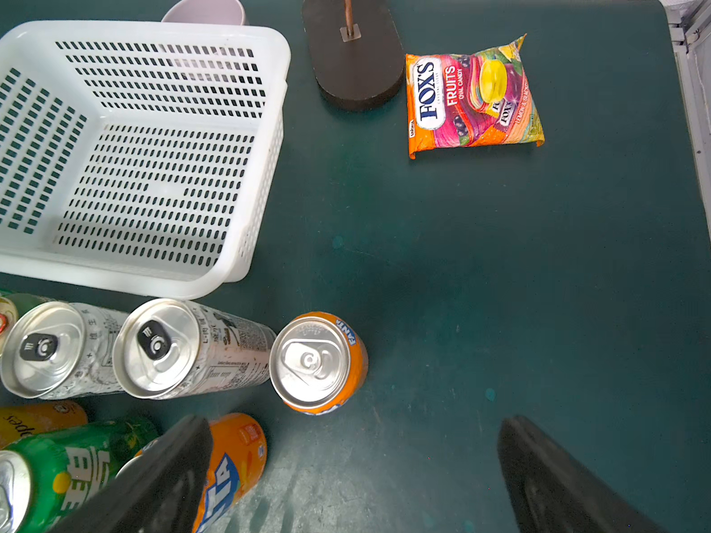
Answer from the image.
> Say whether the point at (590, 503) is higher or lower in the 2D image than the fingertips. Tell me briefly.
The point at (590, 503) is lower in the 2D image.
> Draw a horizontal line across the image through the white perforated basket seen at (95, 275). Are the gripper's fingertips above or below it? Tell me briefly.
In the image, the gripper's fingertips are below the white perforated basket seen at (95, 275).
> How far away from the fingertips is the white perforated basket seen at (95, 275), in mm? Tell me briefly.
approx 262 mm
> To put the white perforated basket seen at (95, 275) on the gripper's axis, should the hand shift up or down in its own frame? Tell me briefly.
Move down.
